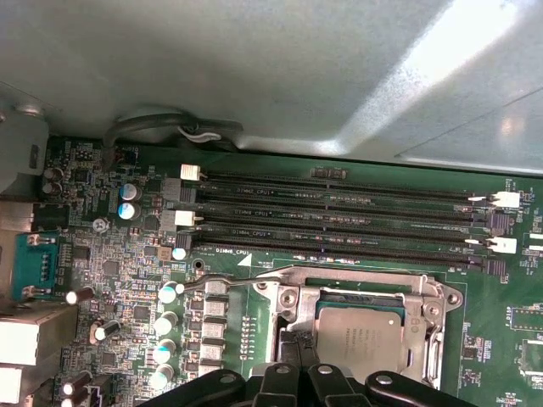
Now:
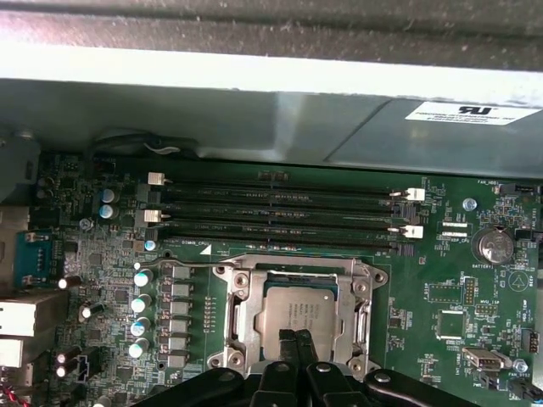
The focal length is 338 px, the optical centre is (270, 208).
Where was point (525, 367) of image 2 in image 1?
out of view
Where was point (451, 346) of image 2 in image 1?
[538, 384]
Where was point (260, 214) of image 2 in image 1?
[312, 219]
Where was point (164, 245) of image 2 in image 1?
[194, 253]
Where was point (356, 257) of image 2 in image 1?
[426, 273]
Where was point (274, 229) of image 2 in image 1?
[328, 237]
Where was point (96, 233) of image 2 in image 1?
[112, 237]
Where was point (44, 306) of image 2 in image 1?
[49, 326]
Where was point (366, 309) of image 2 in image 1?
[439, 336]
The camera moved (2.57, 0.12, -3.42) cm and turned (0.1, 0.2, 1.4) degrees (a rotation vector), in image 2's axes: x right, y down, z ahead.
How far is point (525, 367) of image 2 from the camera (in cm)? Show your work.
Same point in image 1: out of view, so can't triangulate
Depth ≈ 19.8 cm
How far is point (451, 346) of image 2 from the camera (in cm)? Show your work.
Same point in image 1: (538, 384)
Lens distortion: small
Corrected for the turn = (538, 384) rotated by (-0.1, -0.2, -1.4) degrees = (541, 378)
Shift in x = 541 - 451 = 90 px
Pixels from centre = 541 - 270 = 271 px
Depth = (focal length × move right - pixels from centre × move ahead) / shift = (338 × 2.57 - 271 × (-3.42)) / 90 = (868.66 - (-926.82)) / 90 = 1795.48 / 90 = 19.9 cm
